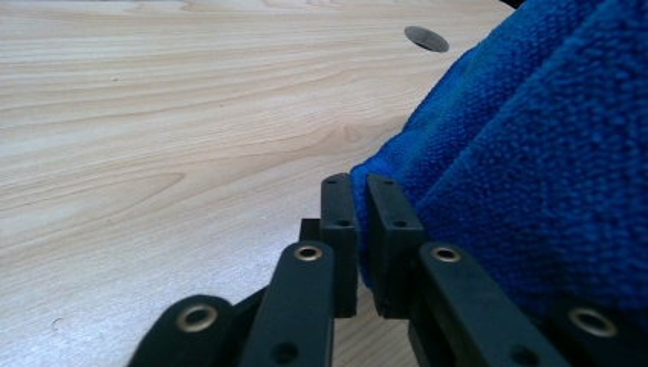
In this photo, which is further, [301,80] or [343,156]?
[301,80]

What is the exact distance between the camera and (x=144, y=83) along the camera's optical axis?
199 mm

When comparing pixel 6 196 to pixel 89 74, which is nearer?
pixel 6 196

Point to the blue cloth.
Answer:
(535, 153)

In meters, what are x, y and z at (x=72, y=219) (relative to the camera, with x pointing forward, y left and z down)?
(0.138, 0.105, 0.015)

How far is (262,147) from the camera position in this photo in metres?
0.190

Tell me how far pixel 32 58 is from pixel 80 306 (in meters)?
0.156

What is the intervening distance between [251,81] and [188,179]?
0.303ft

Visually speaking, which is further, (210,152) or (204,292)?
(210,152)

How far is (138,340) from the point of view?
11.7cm

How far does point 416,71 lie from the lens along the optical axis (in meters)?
0.293

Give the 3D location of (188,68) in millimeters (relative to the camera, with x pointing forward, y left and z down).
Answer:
(218, 90, -76)

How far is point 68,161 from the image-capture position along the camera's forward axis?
0.504ft

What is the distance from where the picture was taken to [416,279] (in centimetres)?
7.1

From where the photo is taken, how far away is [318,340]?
0.051 m

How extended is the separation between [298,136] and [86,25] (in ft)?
0.536

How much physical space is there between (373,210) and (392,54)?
0.821 ft

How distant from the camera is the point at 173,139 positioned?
177 millimetres
